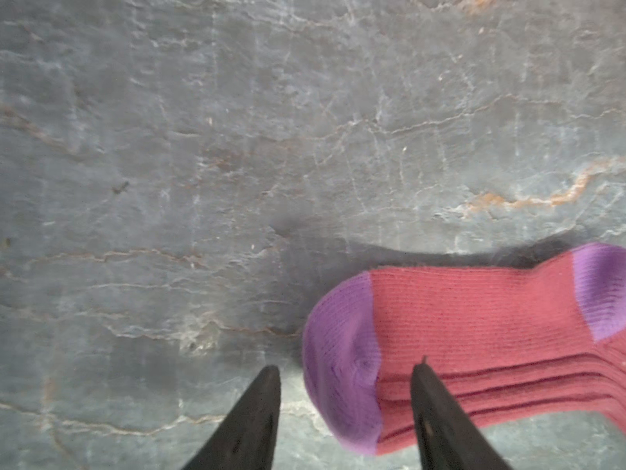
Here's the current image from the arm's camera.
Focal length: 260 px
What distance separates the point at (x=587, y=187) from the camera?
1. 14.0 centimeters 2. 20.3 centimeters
1. 14.0 centimeters
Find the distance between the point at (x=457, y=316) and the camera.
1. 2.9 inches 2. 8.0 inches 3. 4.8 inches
3. 4.8 inches
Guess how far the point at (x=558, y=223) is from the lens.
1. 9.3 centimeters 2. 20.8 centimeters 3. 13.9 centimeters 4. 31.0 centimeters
3. 13.9 centimeters
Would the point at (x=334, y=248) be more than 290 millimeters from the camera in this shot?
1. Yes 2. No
2. No
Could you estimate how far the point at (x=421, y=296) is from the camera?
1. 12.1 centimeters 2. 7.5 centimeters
1. 12.1 centimeters
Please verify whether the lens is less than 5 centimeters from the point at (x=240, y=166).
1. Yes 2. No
2. No
